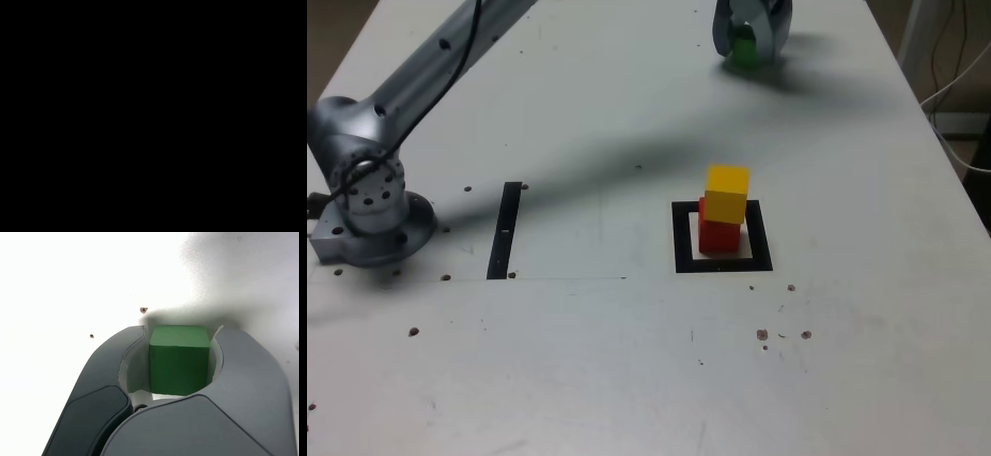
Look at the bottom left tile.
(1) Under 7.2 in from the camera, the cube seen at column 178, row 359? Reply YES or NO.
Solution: YES
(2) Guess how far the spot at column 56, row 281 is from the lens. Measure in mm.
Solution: 154 mm
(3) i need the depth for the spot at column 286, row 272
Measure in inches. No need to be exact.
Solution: 5 in
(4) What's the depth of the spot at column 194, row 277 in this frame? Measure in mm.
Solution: 132 mm
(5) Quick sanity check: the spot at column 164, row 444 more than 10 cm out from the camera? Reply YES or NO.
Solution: NO
